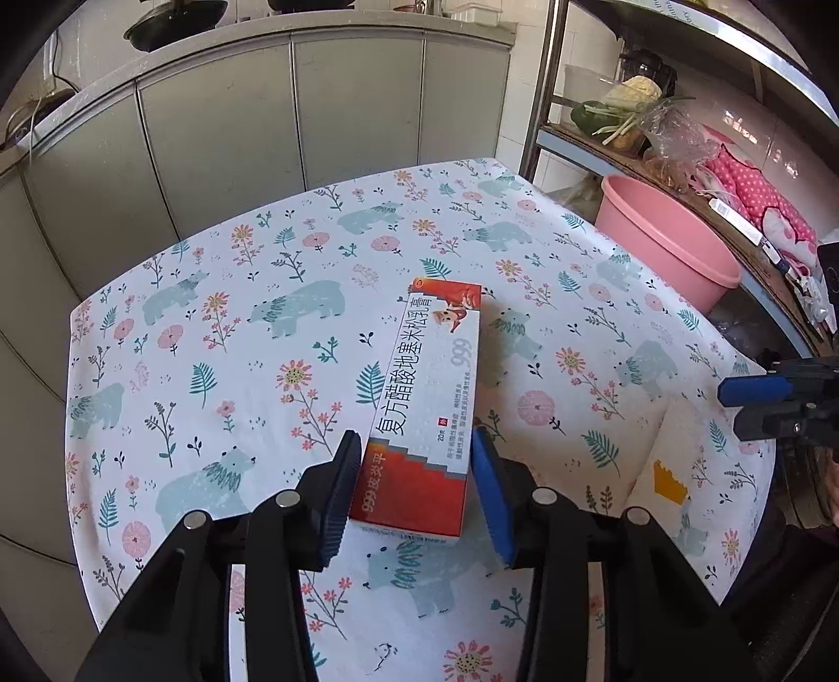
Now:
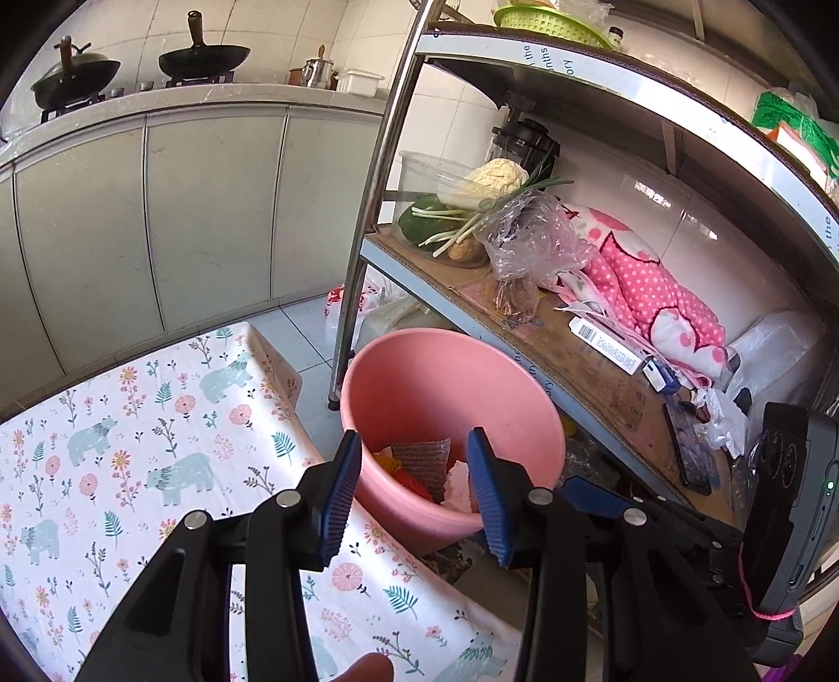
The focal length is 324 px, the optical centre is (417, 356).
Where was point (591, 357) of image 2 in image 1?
[729, 226]
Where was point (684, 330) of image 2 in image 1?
[786, 226]
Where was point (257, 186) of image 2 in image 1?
[404, 99]
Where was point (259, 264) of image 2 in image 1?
hidden
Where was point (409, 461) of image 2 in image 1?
hidden
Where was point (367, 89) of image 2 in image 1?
[489, 21]
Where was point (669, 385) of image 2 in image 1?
[782, 261]
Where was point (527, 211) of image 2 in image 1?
[666, 117]
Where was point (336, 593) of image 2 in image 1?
[656, 317]
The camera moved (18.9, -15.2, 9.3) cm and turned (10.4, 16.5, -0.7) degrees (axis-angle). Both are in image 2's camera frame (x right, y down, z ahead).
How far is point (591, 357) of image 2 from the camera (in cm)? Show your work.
Same point in image 1: (729, 226)
Lens distortion: too large to triangulate
Depth by eye: about 42.3 cm
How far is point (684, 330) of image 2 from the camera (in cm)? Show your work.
Same point in image 1: (786, 226)
Lens distortion: too large to triangulate
Depth by eye: about 45.5 cm
